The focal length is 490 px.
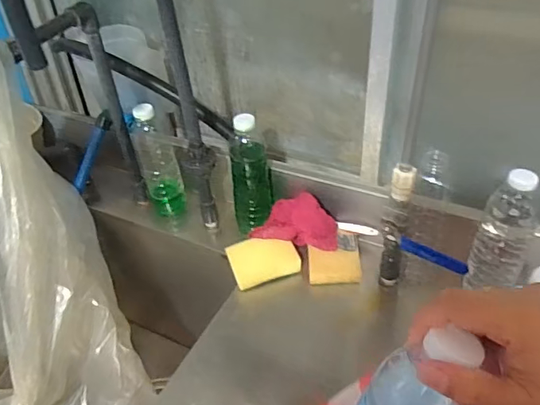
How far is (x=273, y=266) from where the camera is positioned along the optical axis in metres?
0.732

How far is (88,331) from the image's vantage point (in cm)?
67.3

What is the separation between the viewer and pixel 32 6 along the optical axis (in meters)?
0.972

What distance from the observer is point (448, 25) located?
0.807 m

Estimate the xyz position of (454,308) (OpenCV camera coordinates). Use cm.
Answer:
(10.2, 5.8, 27.2)

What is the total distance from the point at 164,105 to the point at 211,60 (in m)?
0.126

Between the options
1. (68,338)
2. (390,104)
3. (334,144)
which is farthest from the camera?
(334,144)

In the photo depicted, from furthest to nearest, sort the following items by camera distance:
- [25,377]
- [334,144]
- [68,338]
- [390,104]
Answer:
[334,144] → [390,104] → [68,338] → [25,377]

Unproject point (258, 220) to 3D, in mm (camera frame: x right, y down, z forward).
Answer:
(-20, 30, 812)

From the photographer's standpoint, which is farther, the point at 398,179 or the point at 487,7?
the point at 487,7

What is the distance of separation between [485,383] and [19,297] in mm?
491

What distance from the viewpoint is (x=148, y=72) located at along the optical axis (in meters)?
0.812

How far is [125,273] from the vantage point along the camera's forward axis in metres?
1.019

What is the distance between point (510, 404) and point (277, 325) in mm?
479

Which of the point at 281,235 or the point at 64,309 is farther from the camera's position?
the point at 281,235

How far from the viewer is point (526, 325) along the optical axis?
0.255 m

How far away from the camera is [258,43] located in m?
0.815

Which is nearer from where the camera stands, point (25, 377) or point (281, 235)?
point (25, 377)

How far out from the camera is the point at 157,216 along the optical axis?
2.952 feet

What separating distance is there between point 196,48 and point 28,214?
468mm

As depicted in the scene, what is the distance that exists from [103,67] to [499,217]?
58.1 cm

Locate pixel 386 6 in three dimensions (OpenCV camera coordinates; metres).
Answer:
(0.153, -0.257, 0.636)

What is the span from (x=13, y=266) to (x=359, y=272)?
1.491ft
